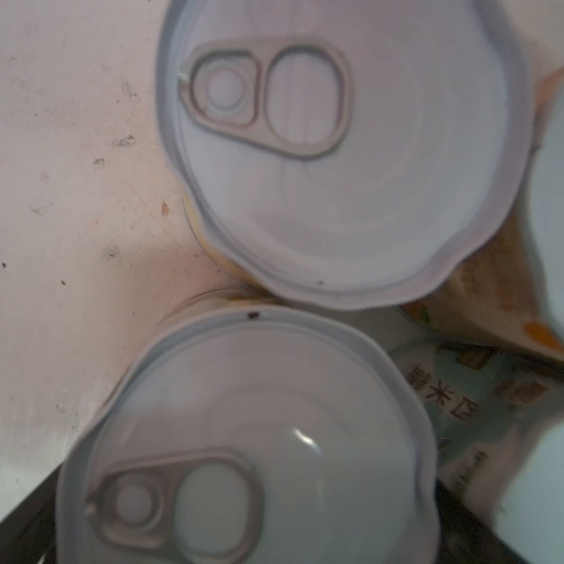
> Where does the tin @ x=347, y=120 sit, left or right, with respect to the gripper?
Hmm, right.
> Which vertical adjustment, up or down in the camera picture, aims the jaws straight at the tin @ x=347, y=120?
Should be up.
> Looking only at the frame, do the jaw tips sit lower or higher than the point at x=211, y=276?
In the frame, the jaw tips appear lower than the point at x=211, y=276.
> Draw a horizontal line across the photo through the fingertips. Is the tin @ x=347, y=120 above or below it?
The tin @ x=347, y=120 appears above the fingertips in the photo.
